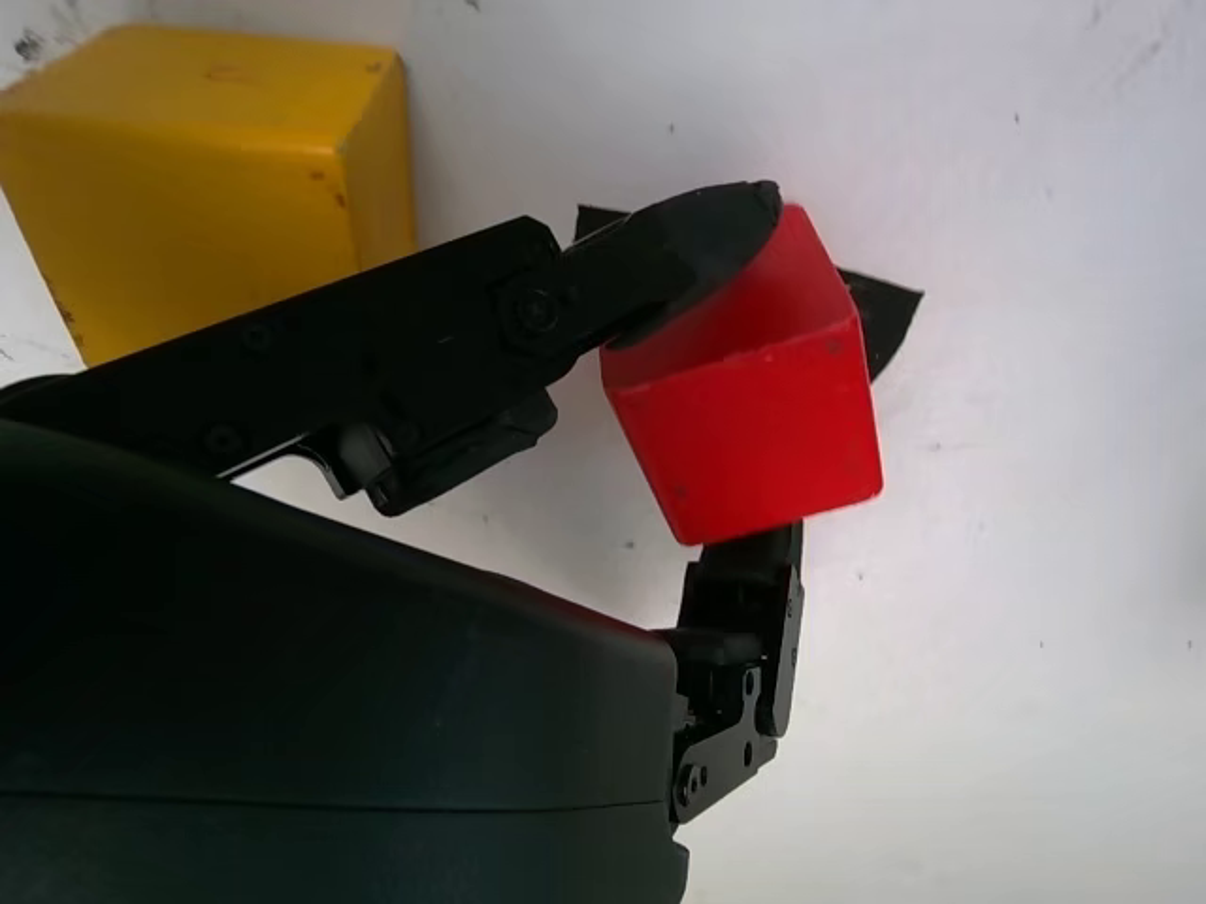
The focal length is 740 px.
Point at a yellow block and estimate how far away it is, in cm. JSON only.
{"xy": [195, 177], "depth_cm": 10.6}
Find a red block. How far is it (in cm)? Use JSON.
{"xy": [743, 403], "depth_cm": 13.3}
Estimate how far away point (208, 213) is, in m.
0.11
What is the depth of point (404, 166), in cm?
14.6
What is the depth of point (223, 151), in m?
0.10
